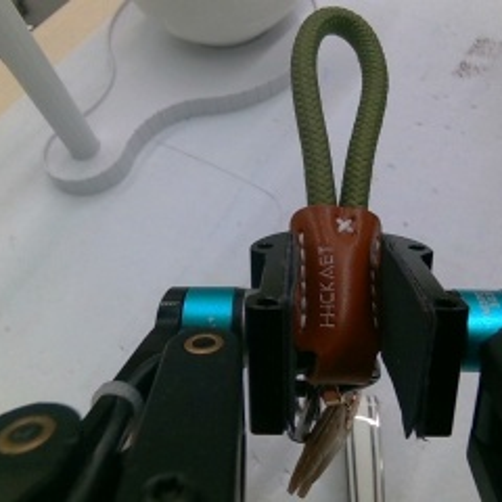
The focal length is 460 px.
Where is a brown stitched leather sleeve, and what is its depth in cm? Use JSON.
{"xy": [337, 233], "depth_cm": 9.6}
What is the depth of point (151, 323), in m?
0.25
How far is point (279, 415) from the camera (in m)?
0.08
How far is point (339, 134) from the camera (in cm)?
30.9
